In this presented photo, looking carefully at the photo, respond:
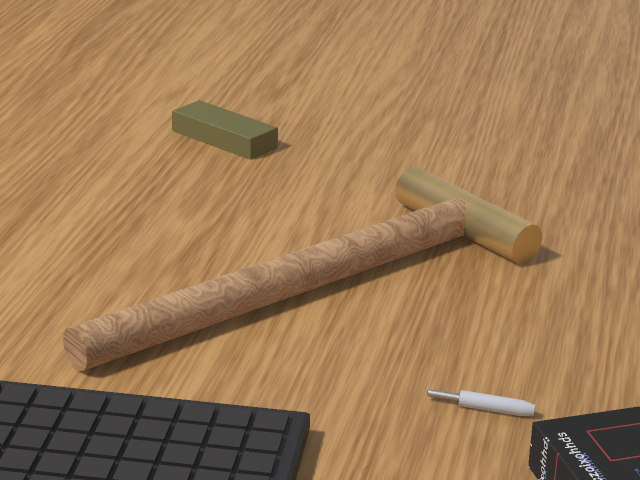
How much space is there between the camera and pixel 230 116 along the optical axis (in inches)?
46.69

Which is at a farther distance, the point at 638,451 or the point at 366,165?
the point at 366,165

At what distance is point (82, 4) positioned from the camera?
57.49 inches

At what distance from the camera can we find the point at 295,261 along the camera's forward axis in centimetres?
96.2

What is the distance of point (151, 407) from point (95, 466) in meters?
0.06

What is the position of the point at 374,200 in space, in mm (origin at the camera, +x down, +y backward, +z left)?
(-27, -1101, -37)

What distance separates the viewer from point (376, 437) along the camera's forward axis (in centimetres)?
83.9

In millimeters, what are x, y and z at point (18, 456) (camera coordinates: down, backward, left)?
(105, -784, 146)

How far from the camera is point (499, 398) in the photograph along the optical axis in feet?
2.82

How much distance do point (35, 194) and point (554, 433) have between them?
44.6 cm

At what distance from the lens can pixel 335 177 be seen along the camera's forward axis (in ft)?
3.72

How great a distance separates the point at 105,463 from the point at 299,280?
21.8cm

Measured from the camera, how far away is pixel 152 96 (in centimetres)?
126.2

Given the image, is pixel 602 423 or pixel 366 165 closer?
pixel 602 423

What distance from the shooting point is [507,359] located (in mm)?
915

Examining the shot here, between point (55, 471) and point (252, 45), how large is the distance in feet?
2.18

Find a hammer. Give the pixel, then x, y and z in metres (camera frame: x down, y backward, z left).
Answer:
(309, 269), at (0.018, -0.964, 0.006)
